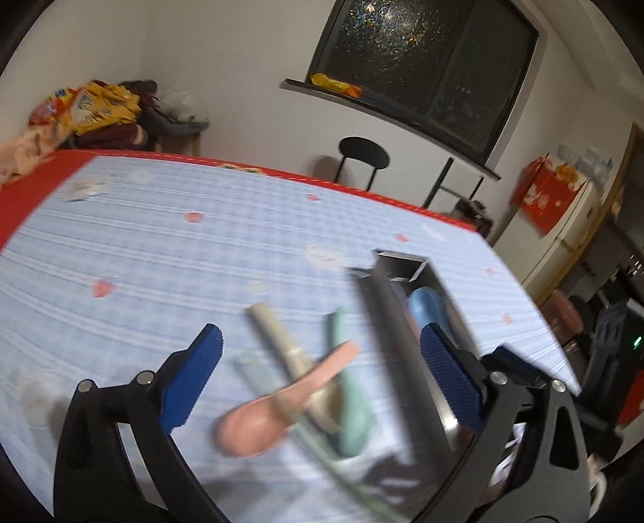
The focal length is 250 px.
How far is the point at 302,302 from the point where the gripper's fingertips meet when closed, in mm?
134

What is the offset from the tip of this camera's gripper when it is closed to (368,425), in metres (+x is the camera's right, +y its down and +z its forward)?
(0.037, 0.097, 0.031)

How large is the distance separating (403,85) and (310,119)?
593mm

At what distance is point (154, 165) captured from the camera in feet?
1.236

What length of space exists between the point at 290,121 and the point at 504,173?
1.562 meters

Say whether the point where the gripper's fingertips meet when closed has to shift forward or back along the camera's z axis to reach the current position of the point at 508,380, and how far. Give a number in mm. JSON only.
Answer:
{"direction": "back", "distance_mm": 72}

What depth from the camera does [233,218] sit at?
1.093ft

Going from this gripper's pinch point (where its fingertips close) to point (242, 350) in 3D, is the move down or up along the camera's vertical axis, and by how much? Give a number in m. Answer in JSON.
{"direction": "down", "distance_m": 0.045}

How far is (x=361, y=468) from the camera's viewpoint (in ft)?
0.471

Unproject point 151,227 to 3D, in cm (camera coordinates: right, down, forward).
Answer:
(-21.8, -4.0, 26.2)

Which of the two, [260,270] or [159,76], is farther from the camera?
[159,76]

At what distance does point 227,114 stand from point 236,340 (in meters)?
1.131

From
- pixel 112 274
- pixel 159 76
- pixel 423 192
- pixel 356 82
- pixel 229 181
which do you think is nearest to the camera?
pixel 112 274

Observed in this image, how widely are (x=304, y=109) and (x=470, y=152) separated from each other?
3.881ft

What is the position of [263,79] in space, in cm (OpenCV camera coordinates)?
(-26.8, -81.5, 89.1)

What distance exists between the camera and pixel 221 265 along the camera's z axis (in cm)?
26.2

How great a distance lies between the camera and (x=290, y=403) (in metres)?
0.161

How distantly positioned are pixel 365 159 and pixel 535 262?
1.424 m

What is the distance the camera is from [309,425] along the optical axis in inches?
6.44

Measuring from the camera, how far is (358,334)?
0.252m

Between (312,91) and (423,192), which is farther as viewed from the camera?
(423,192)

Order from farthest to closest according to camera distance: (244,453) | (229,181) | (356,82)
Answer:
(356,82) > (229,181) > (244,453)

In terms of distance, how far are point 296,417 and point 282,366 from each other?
0.172 feet

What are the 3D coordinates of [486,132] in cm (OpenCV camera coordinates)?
(119.3, -91.8, 134.0)

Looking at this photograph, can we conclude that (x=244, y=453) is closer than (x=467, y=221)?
Yes

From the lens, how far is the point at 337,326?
0.796 feet

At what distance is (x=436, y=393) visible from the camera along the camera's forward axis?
0.174 metres
